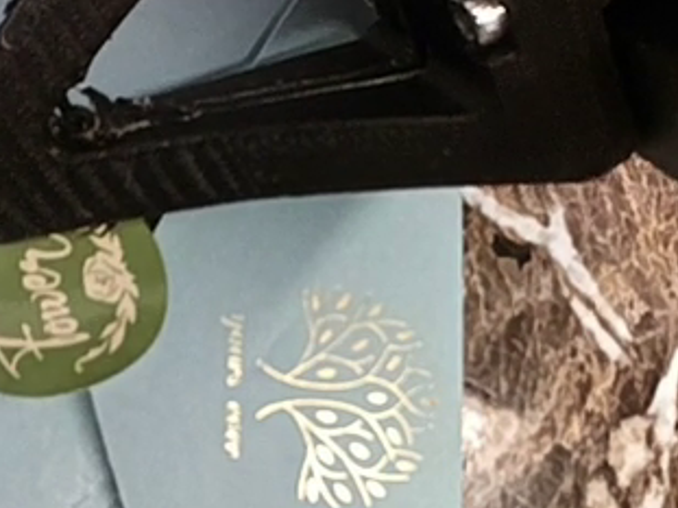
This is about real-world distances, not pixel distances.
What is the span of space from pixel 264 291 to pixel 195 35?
43 millimetres

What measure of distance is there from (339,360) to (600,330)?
2.22 inches

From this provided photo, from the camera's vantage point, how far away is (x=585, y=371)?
0.130m

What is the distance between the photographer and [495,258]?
0.422ft

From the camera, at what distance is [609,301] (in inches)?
5.42

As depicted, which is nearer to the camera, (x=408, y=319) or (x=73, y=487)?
(x=73, y=487)

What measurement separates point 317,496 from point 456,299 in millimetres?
39

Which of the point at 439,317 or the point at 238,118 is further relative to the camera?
the point at 439,317

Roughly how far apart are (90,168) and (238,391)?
3.6cm

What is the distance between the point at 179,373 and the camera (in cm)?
9.6

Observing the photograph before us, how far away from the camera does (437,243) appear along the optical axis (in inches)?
4.73

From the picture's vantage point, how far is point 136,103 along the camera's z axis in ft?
0.287

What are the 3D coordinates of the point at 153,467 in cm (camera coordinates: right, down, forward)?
(-2.4, 2.7, 9.1)

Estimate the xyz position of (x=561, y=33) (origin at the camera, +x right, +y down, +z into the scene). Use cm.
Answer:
(2.3, -2.3, 7.3)

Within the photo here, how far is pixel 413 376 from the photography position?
4.39 inches

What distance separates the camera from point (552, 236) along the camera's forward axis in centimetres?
13.6

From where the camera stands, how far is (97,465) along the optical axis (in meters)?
0.090

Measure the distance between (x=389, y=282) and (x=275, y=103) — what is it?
0.038 m

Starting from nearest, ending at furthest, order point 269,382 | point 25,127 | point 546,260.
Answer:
point 25,127, point 269,382, point 546,260

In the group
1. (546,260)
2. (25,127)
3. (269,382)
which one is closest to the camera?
(25,127)

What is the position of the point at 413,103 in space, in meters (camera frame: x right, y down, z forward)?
(0.008, -0.017, 0.084)

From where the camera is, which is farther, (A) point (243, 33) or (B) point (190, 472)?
(A) point (243, 33)

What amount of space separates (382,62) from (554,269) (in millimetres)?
57
